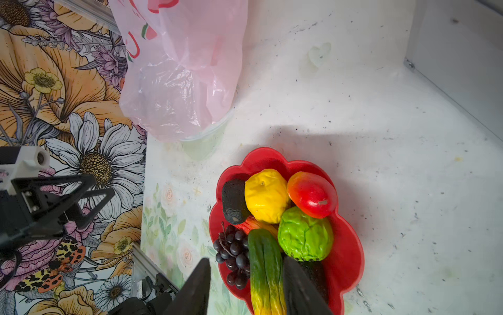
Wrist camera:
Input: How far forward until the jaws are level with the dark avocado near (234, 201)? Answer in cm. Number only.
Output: 16.0
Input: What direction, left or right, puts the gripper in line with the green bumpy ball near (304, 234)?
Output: right
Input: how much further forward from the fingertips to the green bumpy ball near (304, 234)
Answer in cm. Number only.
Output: 9.7
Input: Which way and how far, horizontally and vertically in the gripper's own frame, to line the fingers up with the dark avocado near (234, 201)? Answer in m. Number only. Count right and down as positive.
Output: -0.017, 0.081
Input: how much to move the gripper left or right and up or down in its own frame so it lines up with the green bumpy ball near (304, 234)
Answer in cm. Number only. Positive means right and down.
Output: 7.4, 8.1
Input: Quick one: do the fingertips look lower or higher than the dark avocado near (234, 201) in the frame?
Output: lower
